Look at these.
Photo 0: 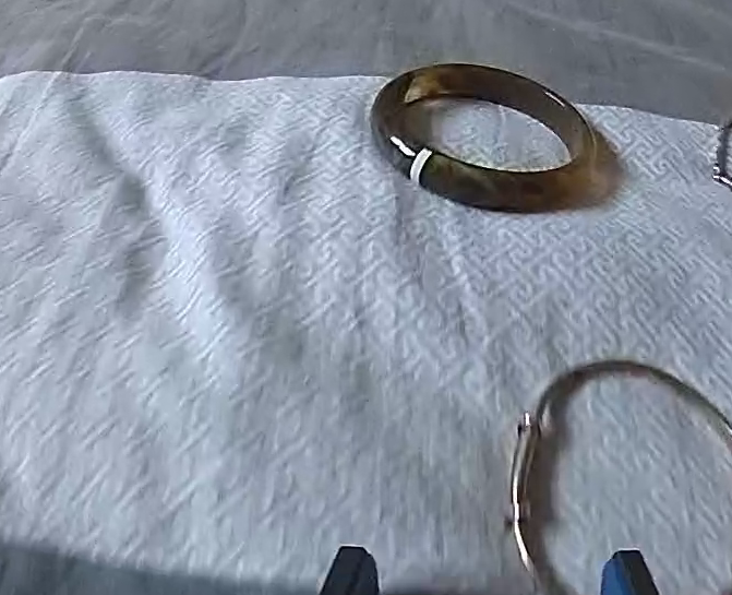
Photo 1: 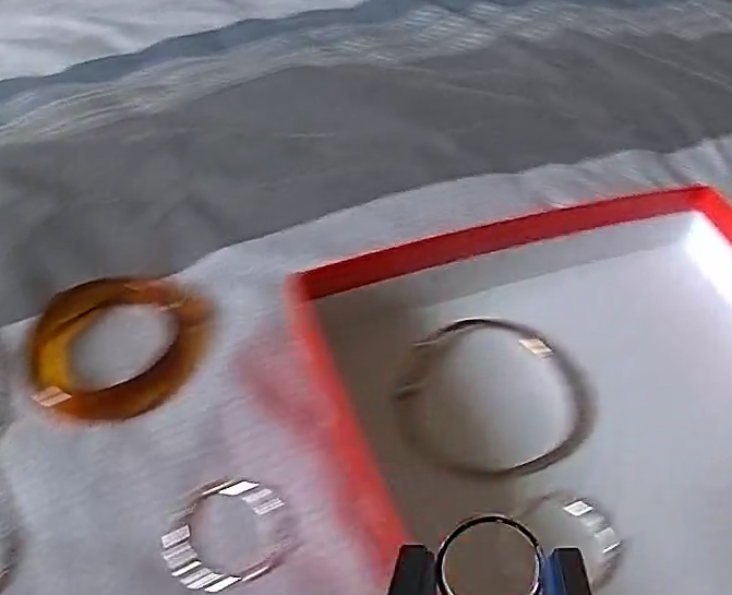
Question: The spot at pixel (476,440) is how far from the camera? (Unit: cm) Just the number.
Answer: 24.2

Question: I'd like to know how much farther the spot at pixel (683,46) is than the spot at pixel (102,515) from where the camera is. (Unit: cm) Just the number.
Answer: 28.7

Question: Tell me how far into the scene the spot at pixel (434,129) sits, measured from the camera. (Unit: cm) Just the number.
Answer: 38.3

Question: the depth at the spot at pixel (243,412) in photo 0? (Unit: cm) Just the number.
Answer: 15.4

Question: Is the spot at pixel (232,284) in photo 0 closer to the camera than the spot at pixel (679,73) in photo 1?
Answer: Yes.

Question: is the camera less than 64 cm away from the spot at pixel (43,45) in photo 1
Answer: Yes.

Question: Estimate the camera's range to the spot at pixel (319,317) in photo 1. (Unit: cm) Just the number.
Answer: 26.1

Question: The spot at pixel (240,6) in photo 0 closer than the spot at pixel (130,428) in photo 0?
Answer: No.

